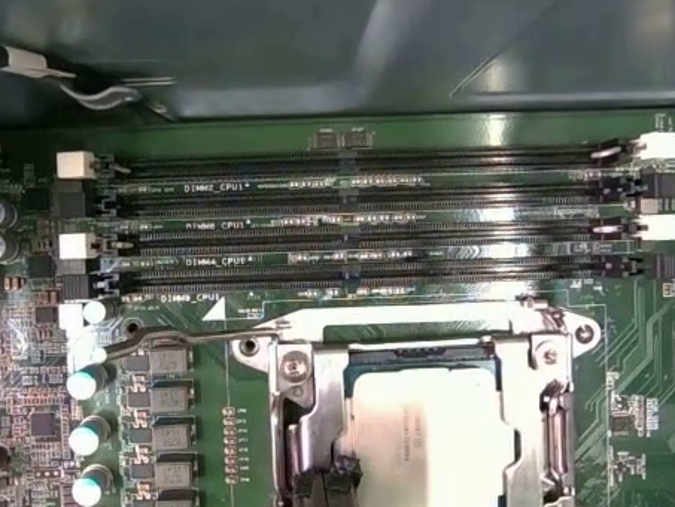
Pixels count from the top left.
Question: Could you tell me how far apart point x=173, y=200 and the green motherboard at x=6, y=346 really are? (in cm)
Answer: Around 6.3 cm

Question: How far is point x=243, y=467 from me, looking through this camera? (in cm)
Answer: Around 16.5 cm

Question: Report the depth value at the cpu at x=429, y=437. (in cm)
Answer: Around 16.1 cm

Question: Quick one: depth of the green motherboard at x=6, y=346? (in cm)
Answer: Around 15.8 cm

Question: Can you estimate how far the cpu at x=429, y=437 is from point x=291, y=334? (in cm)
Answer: Around 4.7 cm

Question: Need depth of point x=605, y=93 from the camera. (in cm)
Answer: Around 16.5 cm

